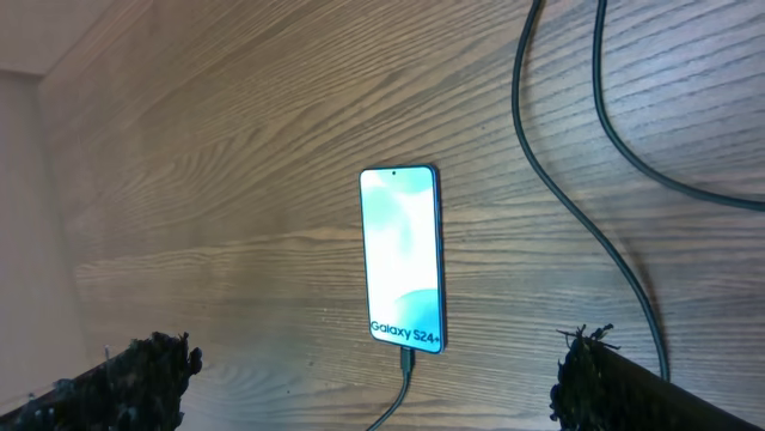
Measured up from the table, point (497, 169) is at 0.0 cm.
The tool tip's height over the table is 21.5 cm.
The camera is 28.8 cm above the table.
